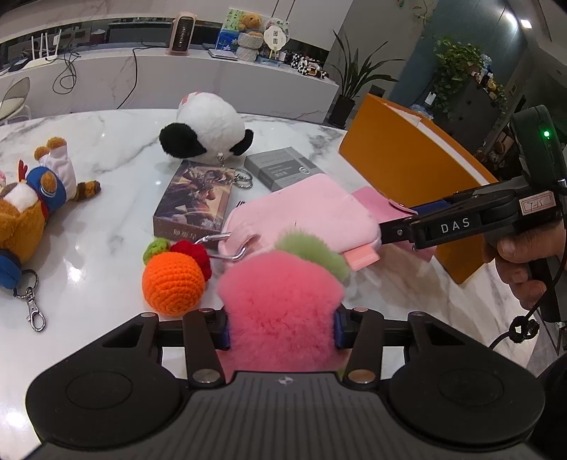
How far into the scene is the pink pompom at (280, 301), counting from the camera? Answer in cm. 11.4 centimetres.
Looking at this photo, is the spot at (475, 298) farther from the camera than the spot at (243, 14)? No.
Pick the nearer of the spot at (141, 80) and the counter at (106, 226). The counter at (106, 226).
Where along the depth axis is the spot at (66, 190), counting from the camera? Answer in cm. 16.7 centimetres.
